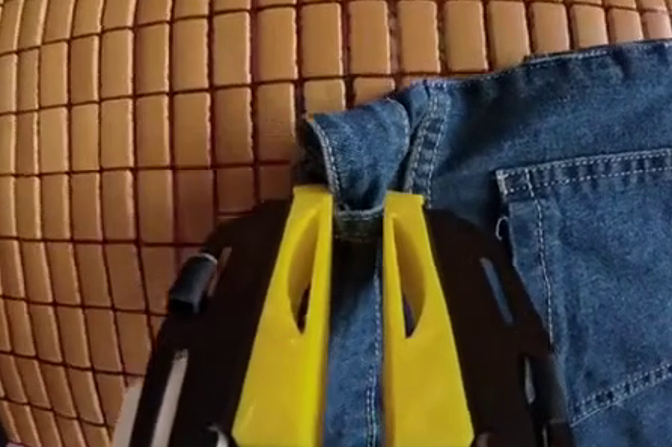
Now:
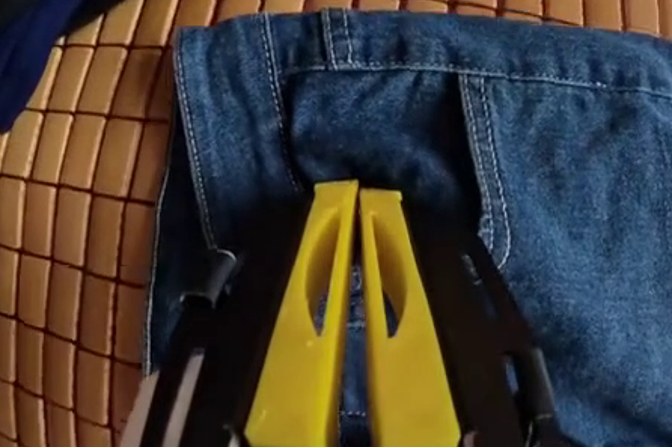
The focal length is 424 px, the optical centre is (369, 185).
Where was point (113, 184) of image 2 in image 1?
[31, 39]
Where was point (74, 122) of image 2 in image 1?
[2, 10]
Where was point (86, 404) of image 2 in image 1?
[23, 225]
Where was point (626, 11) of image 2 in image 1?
out of view
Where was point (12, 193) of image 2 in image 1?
out of view
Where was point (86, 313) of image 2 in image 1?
[18, 145]
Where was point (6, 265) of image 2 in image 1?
out of view
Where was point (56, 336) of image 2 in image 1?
out of view
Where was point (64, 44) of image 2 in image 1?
out of view
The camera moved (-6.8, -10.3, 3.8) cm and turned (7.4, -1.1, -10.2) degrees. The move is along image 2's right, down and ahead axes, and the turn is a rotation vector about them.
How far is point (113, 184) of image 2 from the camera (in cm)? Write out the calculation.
Match in image 1: (31, 39)
Lens distortion: too large to triangulate
Depth by eye ≈ 19.4 cm
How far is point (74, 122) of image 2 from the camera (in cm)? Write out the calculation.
Match in image 1: (2, 10)
Lens distortion: too large to triangulate
Depth by eye ≈ 19.9 cm
